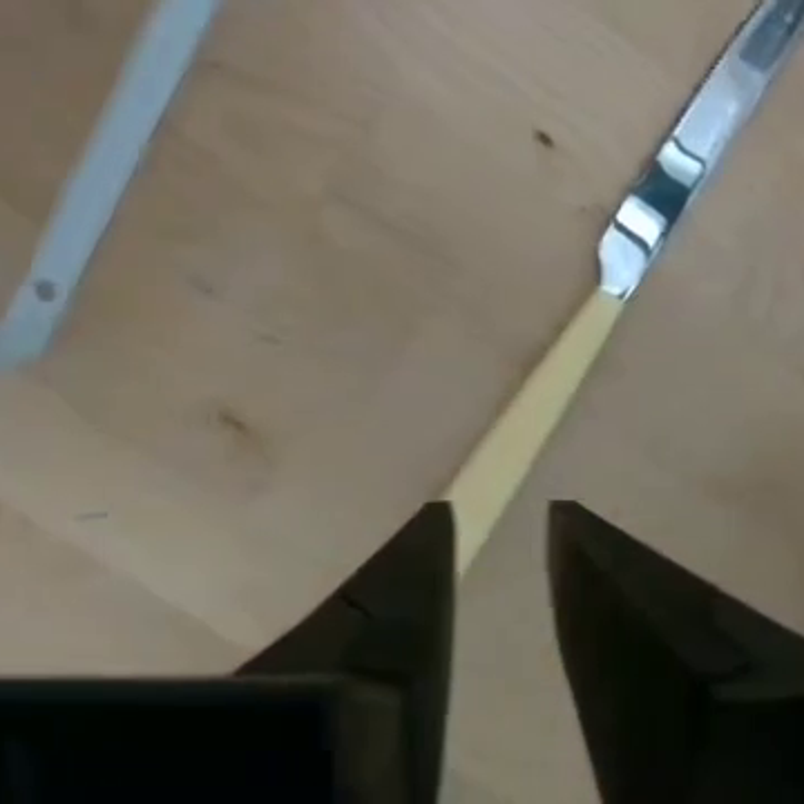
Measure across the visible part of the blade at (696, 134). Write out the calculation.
Actual size ≈ 1.7 cm
Opposite edges: (678, 122), (724, 153)
Apparent size = √((724 - 678)² + (153 - 122)²) = 55 px
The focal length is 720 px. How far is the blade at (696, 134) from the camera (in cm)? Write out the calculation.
Depth = focal length · actual size / apparent size = 720 · 1.7 / 55 = 22.3 cm
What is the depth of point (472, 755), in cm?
27.7
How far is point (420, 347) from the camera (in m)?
0.233
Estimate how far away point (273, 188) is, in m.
0.221
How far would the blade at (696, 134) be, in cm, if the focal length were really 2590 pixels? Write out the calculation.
Depth = focal length · actual size / apparent size = 2590 · 1.7 / 55 = 80.1 cm
